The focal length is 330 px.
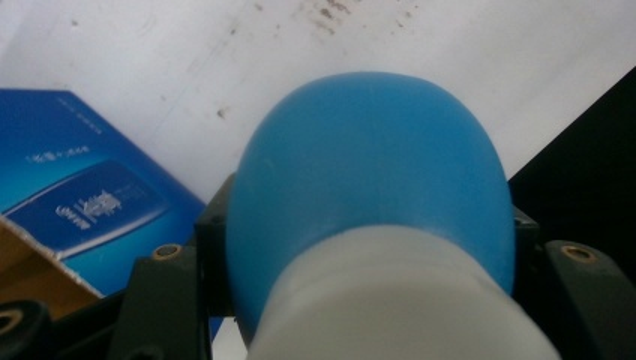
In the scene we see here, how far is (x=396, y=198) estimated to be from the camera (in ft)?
0.249

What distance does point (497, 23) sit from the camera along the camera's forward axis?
28.7 cm

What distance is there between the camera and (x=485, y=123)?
30.9 cm

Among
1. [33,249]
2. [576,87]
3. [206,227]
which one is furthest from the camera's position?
[576,87]

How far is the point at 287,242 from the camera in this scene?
0.254 feet

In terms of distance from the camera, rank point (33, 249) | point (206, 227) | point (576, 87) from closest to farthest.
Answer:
point (206, 227), point (33, 249), point (576, 87)

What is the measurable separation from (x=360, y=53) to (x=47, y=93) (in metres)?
0.283

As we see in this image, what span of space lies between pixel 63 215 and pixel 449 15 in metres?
0.336

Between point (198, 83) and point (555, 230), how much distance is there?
46.1cm

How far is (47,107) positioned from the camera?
0.274 meters

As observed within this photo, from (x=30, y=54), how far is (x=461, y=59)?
1.335 feet

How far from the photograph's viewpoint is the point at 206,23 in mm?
296

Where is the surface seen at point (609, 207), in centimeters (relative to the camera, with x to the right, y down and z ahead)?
(36.1, 3.4, 40.1)

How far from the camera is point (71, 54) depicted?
30.9 centimetres

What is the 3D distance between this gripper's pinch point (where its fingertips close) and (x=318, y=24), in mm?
233

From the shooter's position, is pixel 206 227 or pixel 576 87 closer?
pixel 206 227

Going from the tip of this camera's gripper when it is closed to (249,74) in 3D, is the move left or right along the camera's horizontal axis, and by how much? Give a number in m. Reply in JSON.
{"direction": "left", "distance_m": 0.074}

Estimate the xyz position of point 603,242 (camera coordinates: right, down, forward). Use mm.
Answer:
(361, 78, 408)

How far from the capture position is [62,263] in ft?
0.603

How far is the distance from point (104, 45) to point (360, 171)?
0.335 meters

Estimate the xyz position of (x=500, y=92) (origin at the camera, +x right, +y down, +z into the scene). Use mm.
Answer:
(170, -82, 302)

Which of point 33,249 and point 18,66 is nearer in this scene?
point 33,249

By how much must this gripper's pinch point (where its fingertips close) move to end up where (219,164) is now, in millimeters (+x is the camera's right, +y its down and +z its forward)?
(-110, -24, 218)

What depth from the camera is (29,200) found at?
198mm

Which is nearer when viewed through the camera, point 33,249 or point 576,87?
point 33,249

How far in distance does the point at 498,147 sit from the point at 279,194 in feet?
0.986

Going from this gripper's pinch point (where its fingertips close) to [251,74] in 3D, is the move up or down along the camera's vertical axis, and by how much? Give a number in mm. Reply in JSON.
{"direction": "up", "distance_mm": 108}
